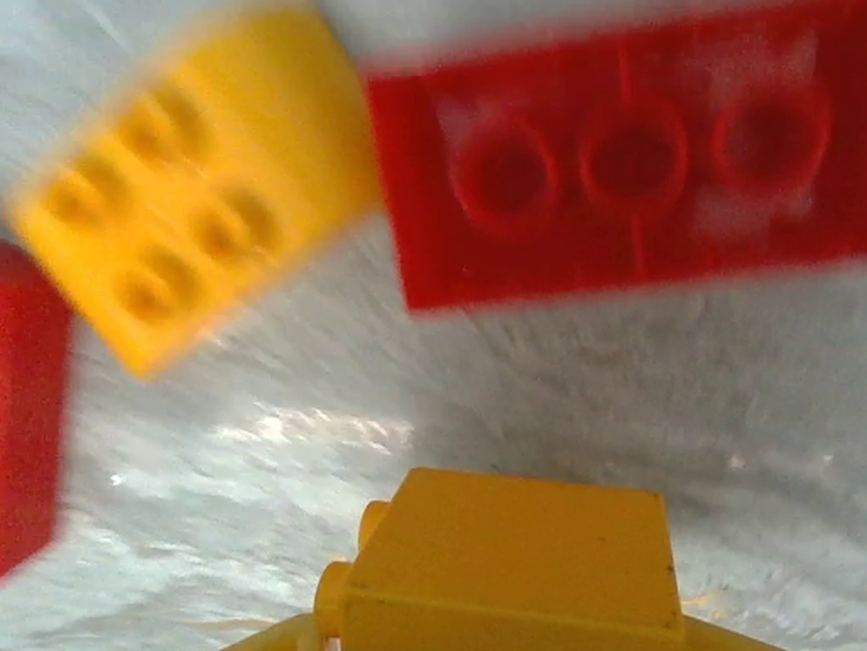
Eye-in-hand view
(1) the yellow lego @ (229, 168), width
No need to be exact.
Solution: 3 centimetres.
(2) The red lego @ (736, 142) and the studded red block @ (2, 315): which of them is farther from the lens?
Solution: The studded red block.
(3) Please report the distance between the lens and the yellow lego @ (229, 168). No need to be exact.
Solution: 9 centimetres.
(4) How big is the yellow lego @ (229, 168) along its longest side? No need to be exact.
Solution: 6 centimetres.
